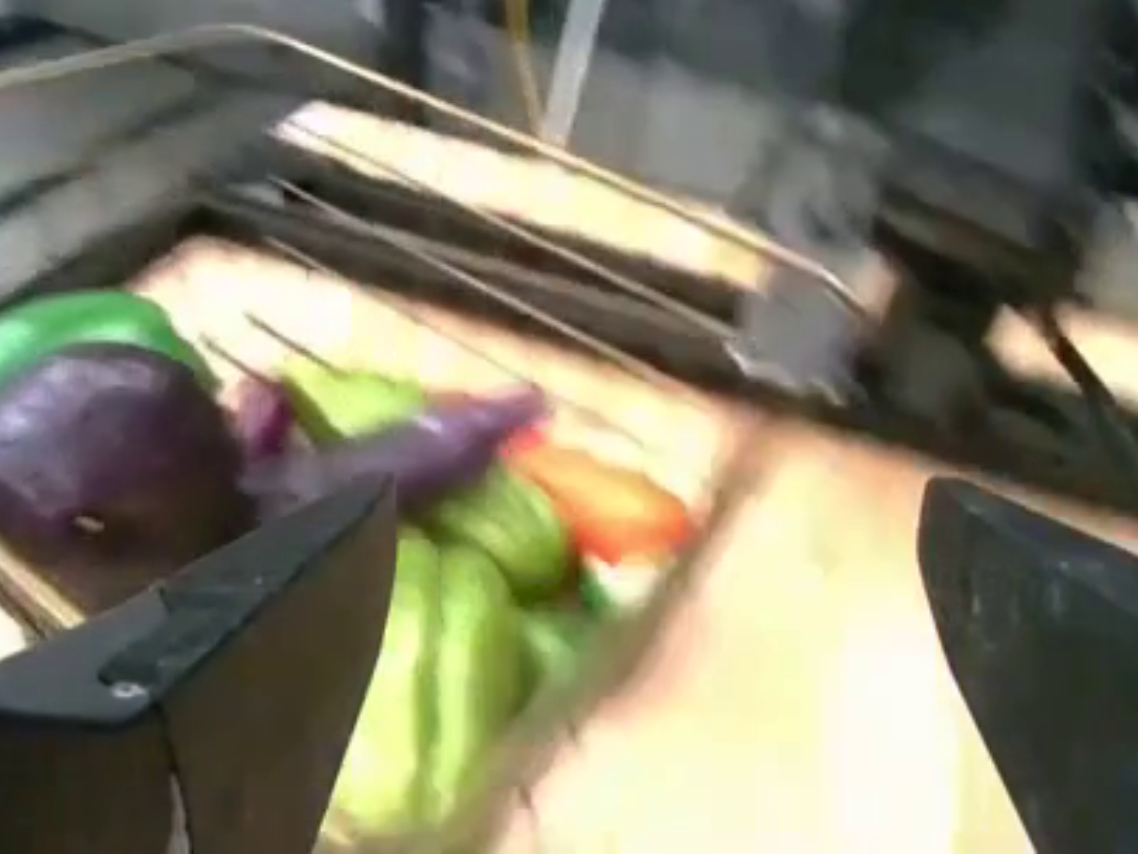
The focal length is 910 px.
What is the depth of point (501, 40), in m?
2.533
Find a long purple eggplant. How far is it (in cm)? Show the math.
Pixel: (436, 450)
Opposite edges: (278, 506), (542, 418)
Size in pixels = sqrt((542 - 278)^2 + (506 - 418)^2) = 278 px
Real size ≈ 8.4 cm
Distance = focal length * real size / size in pixels = 910 * 8.4 / 278 = 27.5 cm
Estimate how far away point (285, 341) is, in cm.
40.9
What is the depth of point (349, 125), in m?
0.568
